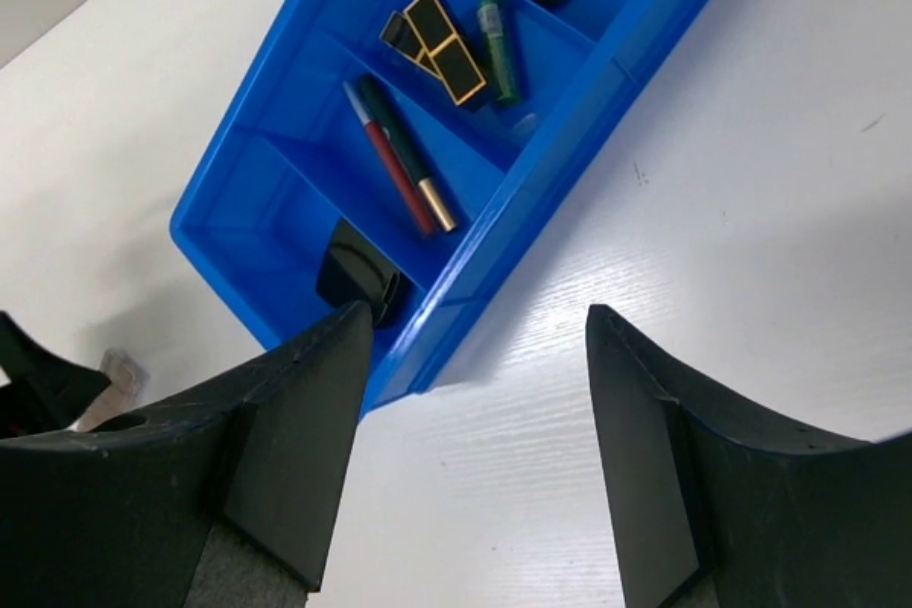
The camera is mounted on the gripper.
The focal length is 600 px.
1. How distant is the blue divided tray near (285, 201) from the gripper fingertips? I need it in mm. Reply in plain English.
351 mm from the fingertips.
2. Is the pencil near (373, 129) to the gripper's left or to its right? Reply in plain English.
For the pencil near (373, 129), it's left.
3. What's the z-distance of the pencil near (373, 129) from the camera? I need it in mm. Reply in plain English.
Depth: 413 mm.
